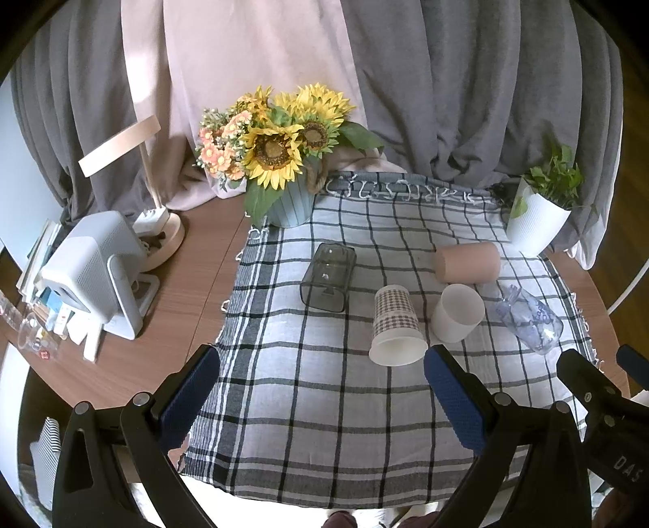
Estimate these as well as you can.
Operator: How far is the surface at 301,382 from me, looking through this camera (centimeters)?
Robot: 29.7
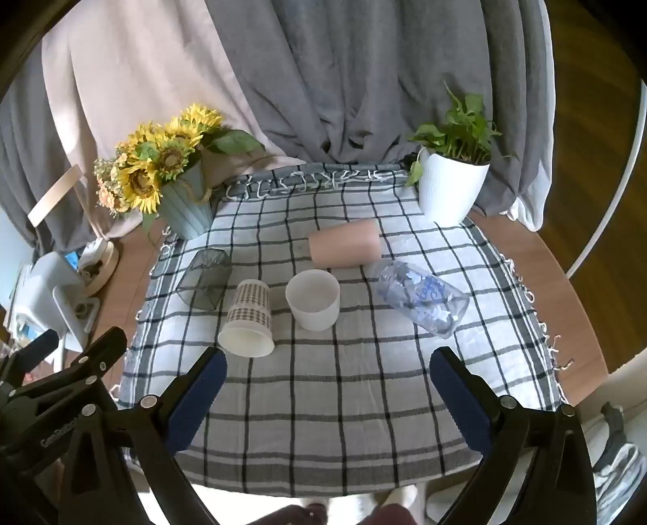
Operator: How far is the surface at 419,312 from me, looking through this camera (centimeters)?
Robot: 29.8
